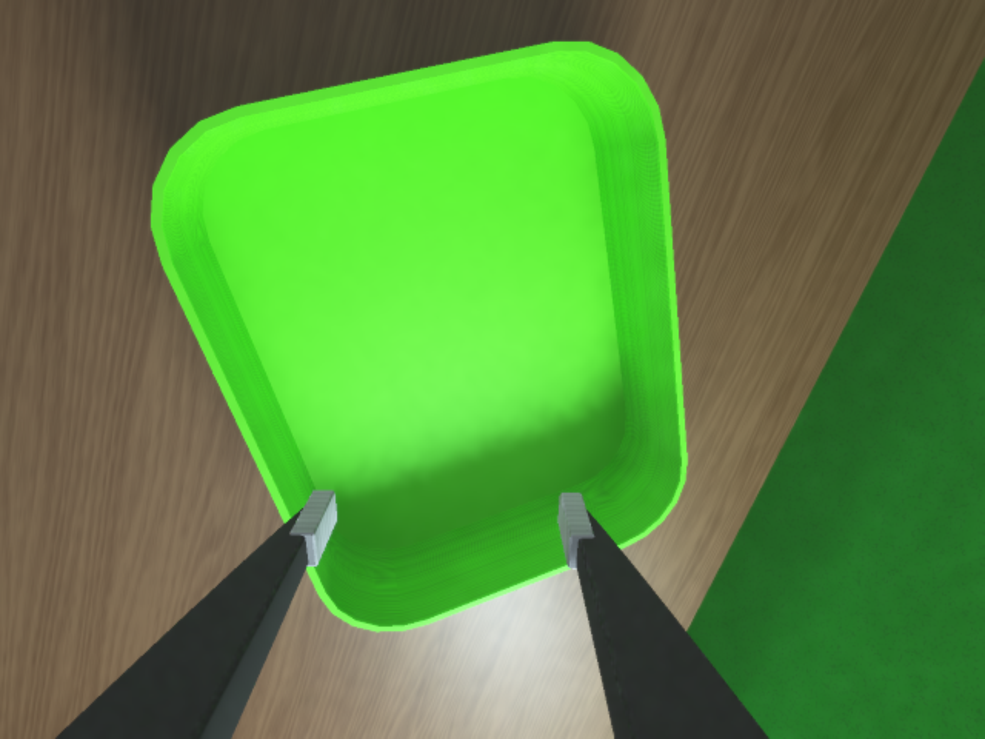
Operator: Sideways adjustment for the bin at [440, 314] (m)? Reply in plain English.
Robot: To line the gripper up with the bin at [440, 314], it needs to move 0.017 m to the left.
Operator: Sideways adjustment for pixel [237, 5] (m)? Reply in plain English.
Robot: To line the gripper up with pixel [237, 5], it needs to move 0.108 m to the left.
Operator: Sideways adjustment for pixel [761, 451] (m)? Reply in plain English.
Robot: To line the gripper up with pixel [761, 451], it needs to move 0.250 m to the right.
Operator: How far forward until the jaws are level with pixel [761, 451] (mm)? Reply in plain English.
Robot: The gripper's remaining advance to be level with pixel [761, 451] is 264 mm.
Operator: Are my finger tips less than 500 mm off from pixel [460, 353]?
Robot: yes
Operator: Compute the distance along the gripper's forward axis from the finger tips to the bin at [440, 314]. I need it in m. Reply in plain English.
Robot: Looking down the gripper's axis, the fingertips are behind the bin at [440, 314] by 0.188 m.
